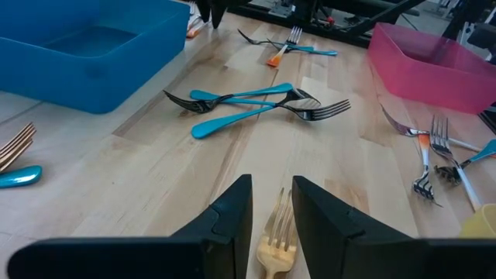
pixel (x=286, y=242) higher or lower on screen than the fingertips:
lower
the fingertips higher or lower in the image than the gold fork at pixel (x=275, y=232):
higher
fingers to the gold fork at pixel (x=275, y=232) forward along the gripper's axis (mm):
66
